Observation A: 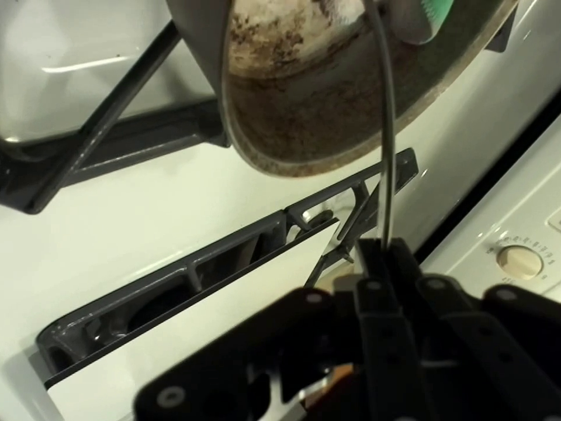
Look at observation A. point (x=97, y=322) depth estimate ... 13.7 inches
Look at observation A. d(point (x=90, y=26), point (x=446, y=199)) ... 20.9 inches
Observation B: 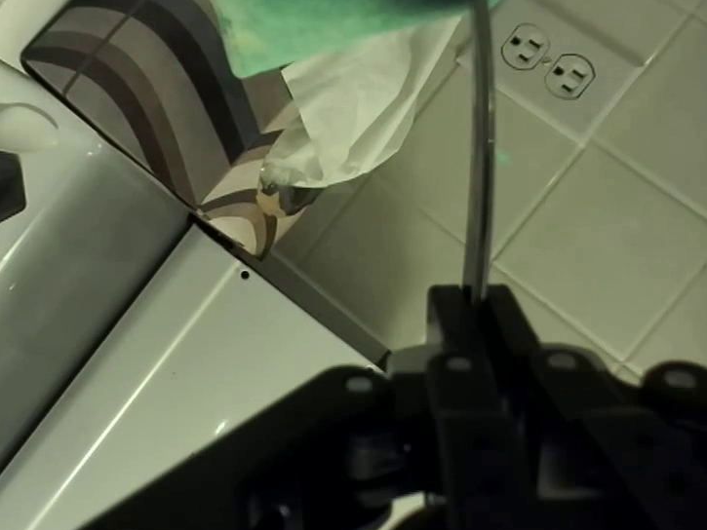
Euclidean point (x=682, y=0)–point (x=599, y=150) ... 4.8 inches
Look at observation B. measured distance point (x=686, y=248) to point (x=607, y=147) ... 3.4 inches
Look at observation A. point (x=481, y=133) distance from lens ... 20.7 inches
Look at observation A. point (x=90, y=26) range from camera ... 7.3 inches
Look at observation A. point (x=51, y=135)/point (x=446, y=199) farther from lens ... point (x=446, y=199)
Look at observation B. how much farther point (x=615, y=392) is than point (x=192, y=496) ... 1.0 inches
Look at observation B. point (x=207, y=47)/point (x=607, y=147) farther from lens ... point (x=607, y=147)
